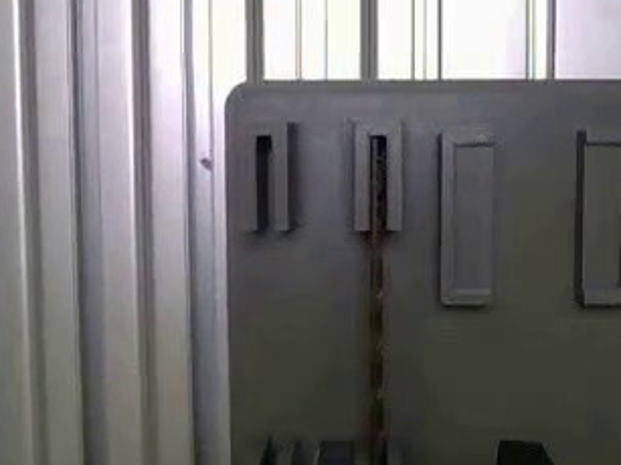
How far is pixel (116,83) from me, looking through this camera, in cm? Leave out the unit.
28.2
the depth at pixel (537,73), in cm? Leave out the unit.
27.1
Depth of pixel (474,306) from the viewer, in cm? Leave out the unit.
27.1
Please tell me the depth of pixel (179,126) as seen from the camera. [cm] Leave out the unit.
28.2
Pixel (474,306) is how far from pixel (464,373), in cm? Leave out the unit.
2.4
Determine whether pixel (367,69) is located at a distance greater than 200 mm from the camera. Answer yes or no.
yes
